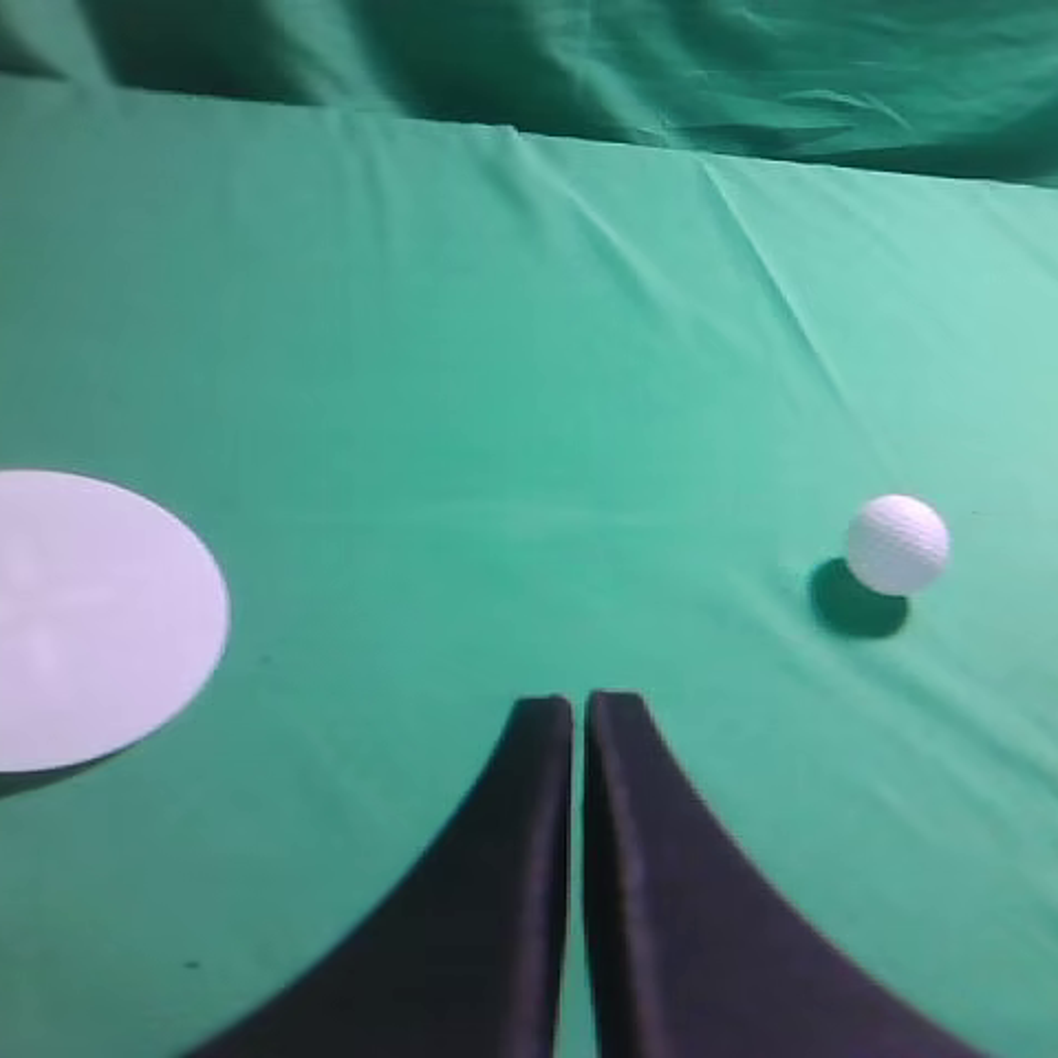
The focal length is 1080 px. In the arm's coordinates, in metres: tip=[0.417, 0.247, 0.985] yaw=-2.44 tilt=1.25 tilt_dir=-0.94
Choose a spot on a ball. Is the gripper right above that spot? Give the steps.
Ball: pixel (898, 541)
Spot straight below the gripper: below the picture
Gap right in the picture: about 0.162 m
Gap up in the picture: about 0.241 m
Picture right, in the arm's axes = (cos(yaw), sin(yaw)) = (cos(-2.44), sin(-2.44)) = (-0.764, -0.645)
Picture up, in the arm's axes = (-sin(yaw), cos(yaw)) = (0.645, -0.764)
Move = gap right * picture right + gap up * picture up = 0.162 * (-0.764, -0.645) + 0.241 * (0.645, -0.764) = (0.032, -0.289) m
Goal = tip + move = (0.417, 0.247) + (0.032, -0.289) = (0.449, -0.042) m
Distance to move = sqrt(0.032^2 + (-0.289)^2) = 0.291 m
Lined up (within 0.02 m)? 0.291 >= 0.02, so no
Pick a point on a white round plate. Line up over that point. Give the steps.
White round plate: pixel (45, 611)
Spot straight below the gripper: below the picture
Gap right in the picture: about -0.133 m
Gap up in the picture: about 0.169 m
Picture right, in the arm's axes = (cos(yaw), sin(yaw)) = (cos(-2.44), sin(-2.44)) = (-0.764, -0.645)
Picture up, in the arm's axes = (-sin(yaw), cos(yaw)) = (0.645, -0.764)
Move = gap right * picture right + gap up * picture up = -0.133 * (-0.764, -0.645) + 0.169 * (0.645, -0.764) = (0.211, -0.043) m
Goal = tip + move = (0.417, 0.247) + (0.211, -0.043) = (0.628, 0.204) m
Distance to move = sqrt(0.211^2 + (-0.043)^2) = 0.215 m
Lined up to begin with (within 0.02 m)? 0.215 >= 0.02, so no
